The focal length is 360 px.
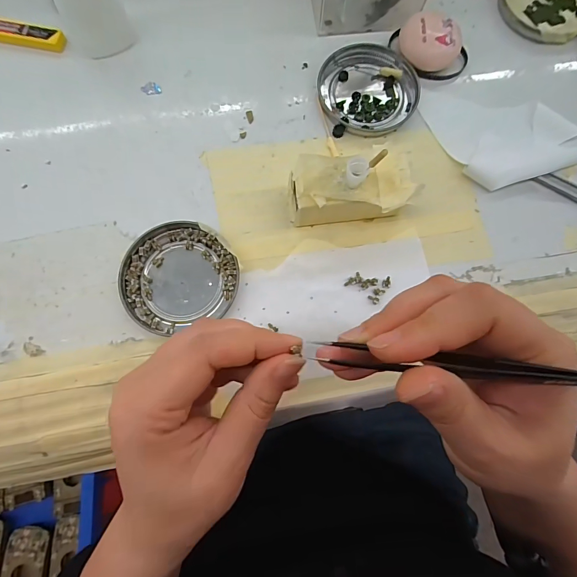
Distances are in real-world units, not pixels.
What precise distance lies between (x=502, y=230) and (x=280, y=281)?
17.3 cm

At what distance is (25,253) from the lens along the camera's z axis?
256 millimetres

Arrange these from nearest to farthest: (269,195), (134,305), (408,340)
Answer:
(408,340), (134,305), (269,195)

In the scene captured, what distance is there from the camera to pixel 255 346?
0.155 m

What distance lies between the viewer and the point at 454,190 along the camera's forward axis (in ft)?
0.895

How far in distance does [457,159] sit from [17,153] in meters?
0.333

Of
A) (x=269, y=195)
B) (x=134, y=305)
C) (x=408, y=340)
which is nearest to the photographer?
(x=408, y=340)

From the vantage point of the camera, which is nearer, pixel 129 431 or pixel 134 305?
pixel 129 431

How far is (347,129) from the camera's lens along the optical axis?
0.282 m

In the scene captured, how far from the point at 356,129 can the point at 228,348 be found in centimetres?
21.5

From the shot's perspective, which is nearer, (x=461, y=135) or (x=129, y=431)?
(x=129, y=431)

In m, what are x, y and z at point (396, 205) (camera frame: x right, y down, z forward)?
(0.070, -0.053, 0.230)

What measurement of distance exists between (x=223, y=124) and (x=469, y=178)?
0.637ft

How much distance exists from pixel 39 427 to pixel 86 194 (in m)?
0.163

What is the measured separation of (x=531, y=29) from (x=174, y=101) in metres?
0.304

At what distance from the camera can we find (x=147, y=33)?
0.963 ft

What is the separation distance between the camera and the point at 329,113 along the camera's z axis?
0.282m

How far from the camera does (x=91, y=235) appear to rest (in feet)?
0.854

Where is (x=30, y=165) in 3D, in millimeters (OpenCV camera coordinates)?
(-194, -93, 268)

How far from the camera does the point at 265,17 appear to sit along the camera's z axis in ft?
0.989

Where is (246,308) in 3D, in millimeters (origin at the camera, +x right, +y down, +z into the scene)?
(-30, 14, 250)

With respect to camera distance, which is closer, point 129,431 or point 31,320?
point 129,431

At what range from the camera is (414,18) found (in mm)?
282
